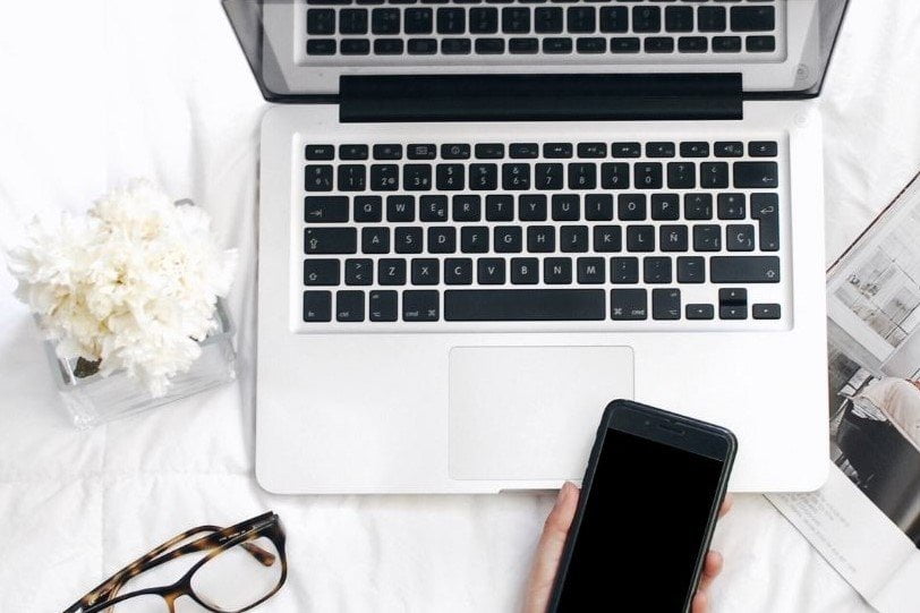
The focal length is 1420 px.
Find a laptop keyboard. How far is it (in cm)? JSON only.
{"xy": [539, 231], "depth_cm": 81.8}
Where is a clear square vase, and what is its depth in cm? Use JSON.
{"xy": [131, 393], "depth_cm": 83.9}
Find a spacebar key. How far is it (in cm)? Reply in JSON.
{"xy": [524, 305], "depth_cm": 81.7}
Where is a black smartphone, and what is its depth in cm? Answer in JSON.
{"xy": [645, 513], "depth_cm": 80.9}
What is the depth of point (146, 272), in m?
0.70
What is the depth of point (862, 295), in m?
0.86
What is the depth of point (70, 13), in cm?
88.3
